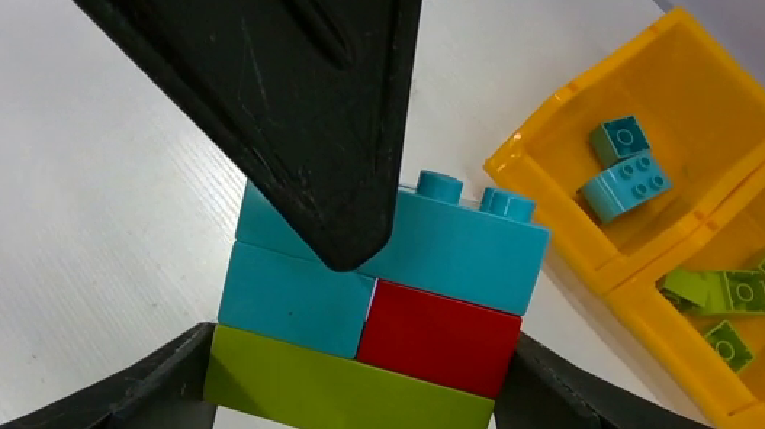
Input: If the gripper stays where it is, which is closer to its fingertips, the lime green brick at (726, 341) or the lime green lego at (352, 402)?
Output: the lime green lego
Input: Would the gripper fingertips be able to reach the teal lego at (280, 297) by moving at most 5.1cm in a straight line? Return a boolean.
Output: true
